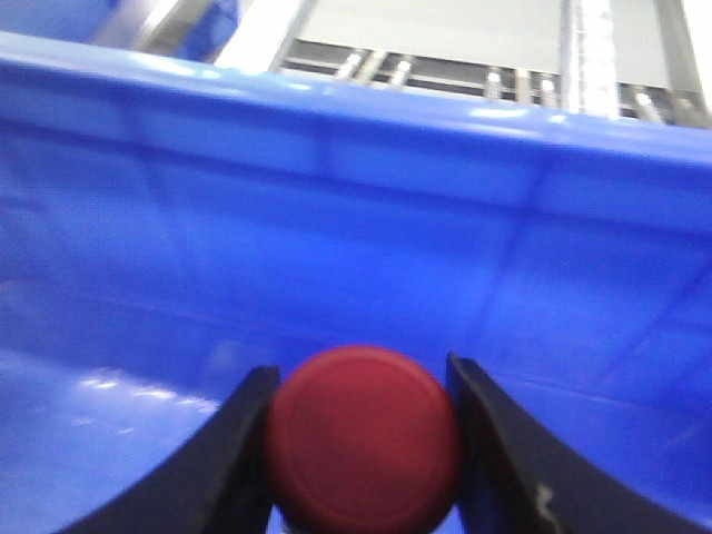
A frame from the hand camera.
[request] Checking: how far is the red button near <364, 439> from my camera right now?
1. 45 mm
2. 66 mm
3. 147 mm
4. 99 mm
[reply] 4. 99 mm
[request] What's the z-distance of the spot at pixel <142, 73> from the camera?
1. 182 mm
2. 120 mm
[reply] 1. 182 mm
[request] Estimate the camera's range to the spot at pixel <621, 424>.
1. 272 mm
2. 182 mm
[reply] 1. 272 mm
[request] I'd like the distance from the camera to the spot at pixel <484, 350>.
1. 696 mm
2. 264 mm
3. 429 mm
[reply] 2. 264 mm
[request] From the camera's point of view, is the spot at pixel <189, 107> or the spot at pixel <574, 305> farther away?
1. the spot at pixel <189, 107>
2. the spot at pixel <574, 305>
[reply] 2. the spot at pixel <574, 305>
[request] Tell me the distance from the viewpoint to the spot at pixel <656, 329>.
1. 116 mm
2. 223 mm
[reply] 2. 223 mm
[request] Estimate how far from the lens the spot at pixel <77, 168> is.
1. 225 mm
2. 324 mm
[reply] 1. 225 mm
